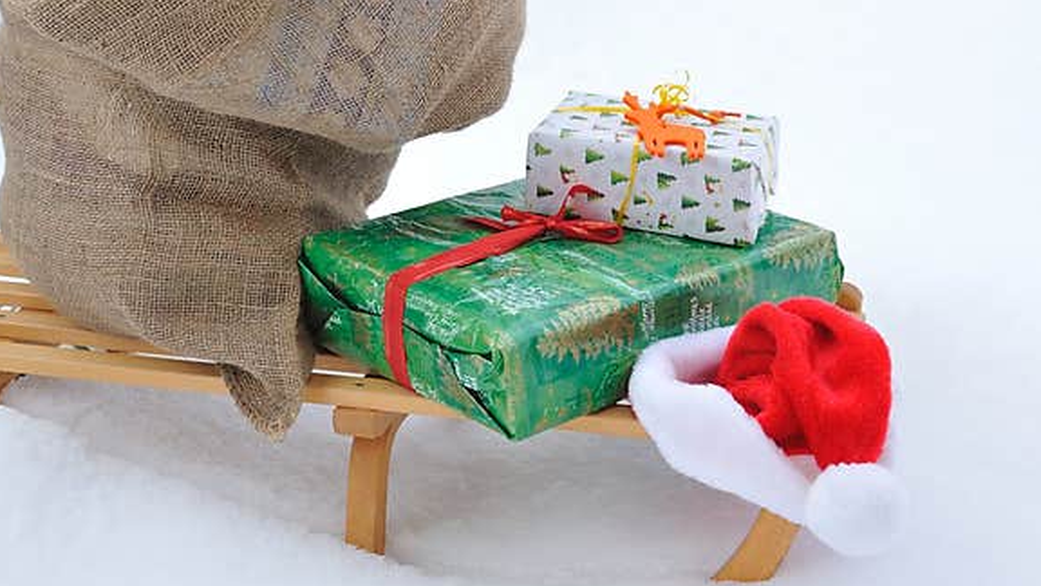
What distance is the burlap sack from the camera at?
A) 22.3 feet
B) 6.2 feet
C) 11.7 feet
B
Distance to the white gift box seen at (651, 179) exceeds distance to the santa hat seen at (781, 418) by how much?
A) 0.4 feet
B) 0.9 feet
B
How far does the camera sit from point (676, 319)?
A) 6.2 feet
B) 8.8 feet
A
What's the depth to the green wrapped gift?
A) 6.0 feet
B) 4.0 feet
A
